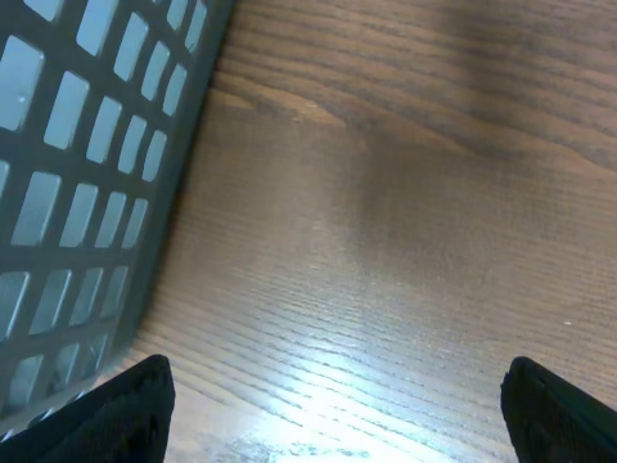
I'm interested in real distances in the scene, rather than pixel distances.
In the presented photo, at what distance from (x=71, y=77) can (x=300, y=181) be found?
0.14 meters

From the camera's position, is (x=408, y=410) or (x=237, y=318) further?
(x=237, y=318)

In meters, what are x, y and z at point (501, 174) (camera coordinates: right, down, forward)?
(0.112, -0.033, 0.234)

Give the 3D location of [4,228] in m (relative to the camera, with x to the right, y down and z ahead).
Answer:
(-0.099, -0.001, 0.141)

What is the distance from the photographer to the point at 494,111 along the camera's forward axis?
9.39 inches

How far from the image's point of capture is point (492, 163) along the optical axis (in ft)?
0.77

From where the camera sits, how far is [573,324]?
0.22 m

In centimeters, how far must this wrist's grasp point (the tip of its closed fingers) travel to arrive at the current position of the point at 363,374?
15.7

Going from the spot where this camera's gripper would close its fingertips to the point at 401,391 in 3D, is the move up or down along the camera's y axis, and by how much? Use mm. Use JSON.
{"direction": "down", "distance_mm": 58}

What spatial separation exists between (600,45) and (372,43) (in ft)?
0.43

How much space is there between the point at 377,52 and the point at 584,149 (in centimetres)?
13.4

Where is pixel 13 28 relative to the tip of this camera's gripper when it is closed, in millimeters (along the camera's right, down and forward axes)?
(-90, -92, 29)

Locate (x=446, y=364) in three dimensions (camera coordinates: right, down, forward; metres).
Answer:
(0.079, 0.076, 0.232)

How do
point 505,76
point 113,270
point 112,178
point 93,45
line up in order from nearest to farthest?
point 93,45, point 112,178, point 113,270, point 505,76

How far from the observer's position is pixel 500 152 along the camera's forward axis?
0.773 feet

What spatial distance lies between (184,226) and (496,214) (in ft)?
0.63

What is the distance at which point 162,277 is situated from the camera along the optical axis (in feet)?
0.89

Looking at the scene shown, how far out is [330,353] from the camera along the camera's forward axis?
0.807 feet

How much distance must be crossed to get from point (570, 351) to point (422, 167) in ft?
0.43

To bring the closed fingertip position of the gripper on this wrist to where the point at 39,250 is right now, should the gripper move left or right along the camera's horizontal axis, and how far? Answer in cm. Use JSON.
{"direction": "left", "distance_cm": 10.4}

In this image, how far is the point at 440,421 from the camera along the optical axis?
0.23 meters

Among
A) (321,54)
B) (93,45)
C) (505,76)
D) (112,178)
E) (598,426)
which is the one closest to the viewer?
(598,426)

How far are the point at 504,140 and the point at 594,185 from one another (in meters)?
0.06

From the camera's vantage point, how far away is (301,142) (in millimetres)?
261

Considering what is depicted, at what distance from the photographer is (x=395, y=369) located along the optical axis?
0.24m

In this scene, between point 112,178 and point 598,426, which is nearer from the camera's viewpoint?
point 598,426
